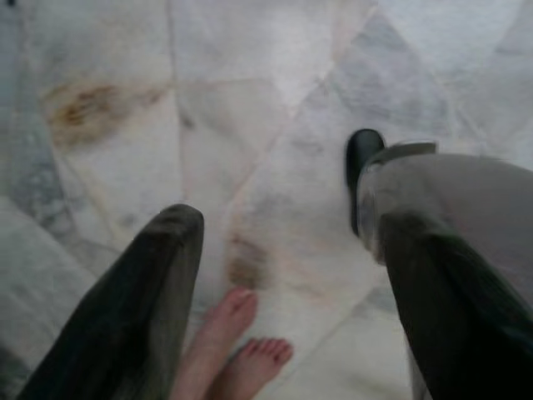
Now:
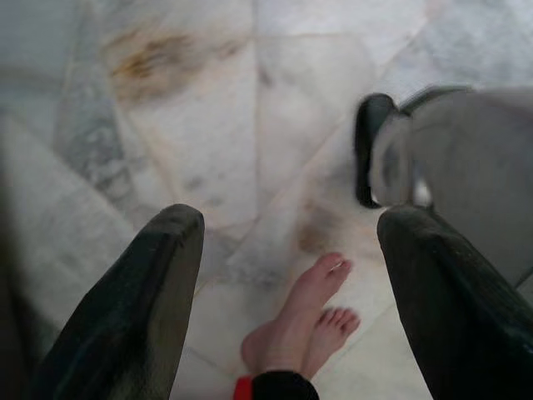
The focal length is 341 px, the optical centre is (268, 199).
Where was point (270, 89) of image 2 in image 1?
[192, 132]
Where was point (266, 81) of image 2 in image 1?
[187, 125]
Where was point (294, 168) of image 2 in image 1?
[219, 205]
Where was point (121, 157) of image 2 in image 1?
[61, 197]
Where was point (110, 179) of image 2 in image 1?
[53, 217]
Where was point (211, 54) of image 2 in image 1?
[136, 102]
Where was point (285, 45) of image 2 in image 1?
[202, 91]
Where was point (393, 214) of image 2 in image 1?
on the gripper
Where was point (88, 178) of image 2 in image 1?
[33, 216]
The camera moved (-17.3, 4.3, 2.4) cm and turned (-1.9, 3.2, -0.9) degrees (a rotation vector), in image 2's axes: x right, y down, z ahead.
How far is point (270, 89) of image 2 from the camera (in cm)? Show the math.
Match in image 1: (192, 132)
Lens distortion: small
Corrected for the turn = (192, 132) rotated by (1.9, -3.2, 0.9) degrees = (172, 118)
Shift in x = 172 − 270 = -98 px
Pixels from centre = 172 − 268 = -96 px
Depth = (focal length × move right − pixels from centre × move ahead) / shift = (341 × (-17.3) − (-96) × 2.4) / (-98) = (-5899.3 − (-230.4)) / (-98) = -5668.9 / (-98) = 57.8 cm
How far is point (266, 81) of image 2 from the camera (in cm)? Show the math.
Match in image 1: (187, 125)
Lens distortion: small
Corrected for the turn = (187, 125) rotated by (1.9, -3.2, 0.9) degrees = (167, 110)
Shift in x = 167 − 266 = -99 px
Pixels from centre = 167 − 268 = -101 px
Depth = (focal length × move right − pixels from centre × move ahead) / shift = (341 × (-17.3) − (-101) × 2.4) / (-99) = (-5899.3 − (-242.4)) / (-99) = -5656.9 / (-99) = 57.1 cm
